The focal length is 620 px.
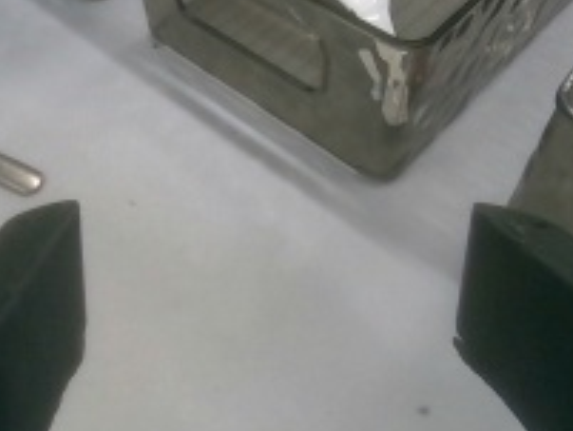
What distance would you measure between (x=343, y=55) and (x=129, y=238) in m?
0.110

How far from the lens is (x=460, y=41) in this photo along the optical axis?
0.221m

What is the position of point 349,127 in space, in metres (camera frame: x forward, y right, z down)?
(0.246, 0.024, -0.035)

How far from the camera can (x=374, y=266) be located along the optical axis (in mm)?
243

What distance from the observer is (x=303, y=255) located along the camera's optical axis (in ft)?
0.804

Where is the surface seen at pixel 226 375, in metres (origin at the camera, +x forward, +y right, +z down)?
(0.219, -0.022, 0.056)

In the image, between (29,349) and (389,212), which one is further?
(389,212)

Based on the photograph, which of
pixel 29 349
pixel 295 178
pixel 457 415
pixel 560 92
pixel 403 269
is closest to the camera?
pixel 29 349

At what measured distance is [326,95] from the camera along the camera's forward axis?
24.2cm

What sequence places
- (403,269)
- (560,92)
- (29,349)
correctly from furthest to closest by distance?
(403,269) → (560,92) → (29,349)

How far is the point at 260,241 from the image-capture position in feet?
0.815

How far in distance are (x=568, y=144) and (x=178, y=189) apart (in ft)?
0.481

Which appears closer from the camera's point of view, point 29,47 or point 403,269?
point 403,269

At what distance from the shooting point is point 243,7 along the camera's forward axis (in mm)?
282

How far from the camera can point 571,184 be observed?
7.90 inches

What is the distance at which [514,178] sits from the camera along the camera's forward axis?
266mm

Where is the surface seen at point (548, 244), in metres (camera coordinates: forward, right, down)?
(0.088, 0.035, 0.004)

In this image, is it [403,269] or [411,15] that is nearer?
[403,269]

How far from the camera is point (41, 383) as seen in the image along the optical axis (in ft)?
0.250

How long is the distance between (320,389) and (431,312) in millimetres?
50

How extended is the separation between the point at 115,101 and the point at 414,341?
172mm

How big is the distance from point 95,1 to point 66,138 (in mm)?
97

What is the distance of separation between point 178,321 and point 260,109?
0.354 ft
